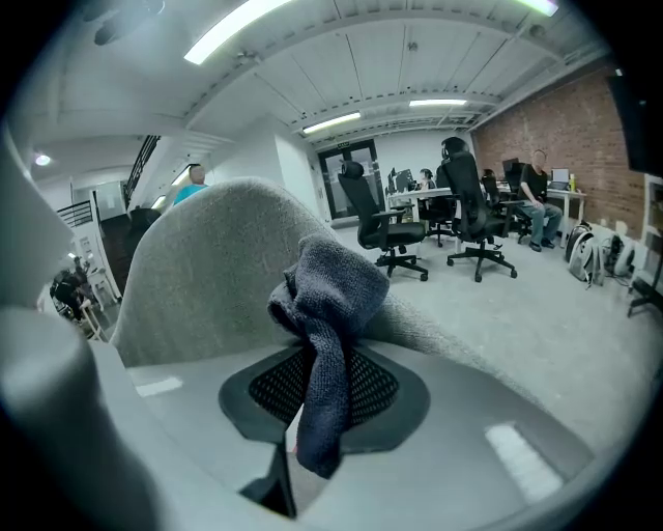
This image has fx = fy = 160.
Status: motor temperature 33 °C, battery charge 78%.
Camera-to-spot at x=234, y=317 range? Answer in a sentence. The distance between the lens and the spot at x=234, y=317 is 14.8 centimeters.
Compute the depth of the cloth at pixel x=329, y=310 in camera coordinates. Answer in a sentence. The cloth at pixel x=329, y=310 has a depth from the camera of 8.7 centimeters.
depth of the spot at x=282, y=198
Answer in a sentence. The spot at x=282, y=198 sits 12.4 centimeters from the camera.
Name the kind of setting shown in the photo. An open-plan office
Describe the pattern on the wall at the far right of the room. The wall has a reddish-brown brick pattern.
Camera distance of the spot at x=247, y=302? Answer in a sentence. The distance between the lens and the spot at x=247, y=302 is 14.9 centimeters.
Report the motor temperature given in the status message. The motor temperature is 33 °C.
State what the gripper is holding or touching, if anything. A dark bluish-grey cloth
